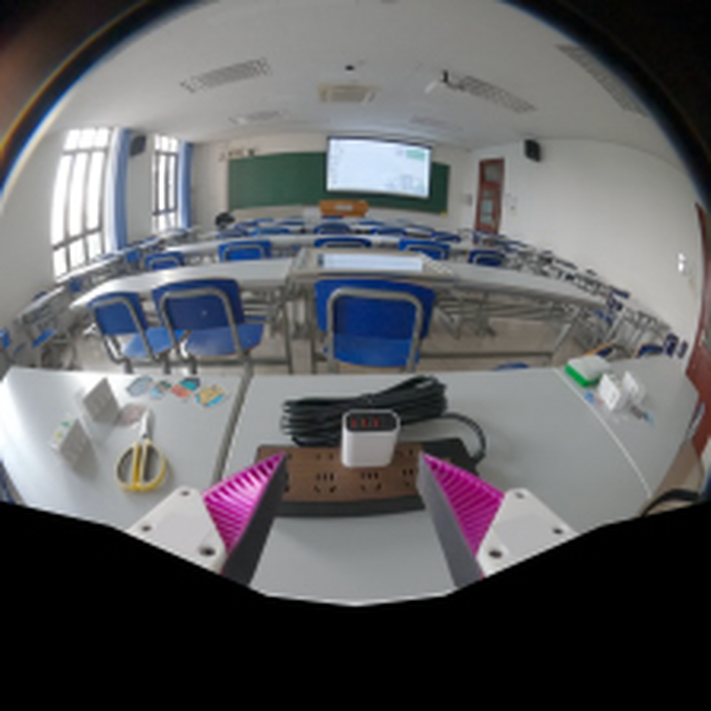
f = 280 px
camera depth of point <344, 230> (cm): 245
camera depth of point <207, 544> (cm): 6
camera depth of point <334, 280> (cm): 83
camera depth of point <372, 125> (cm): 447
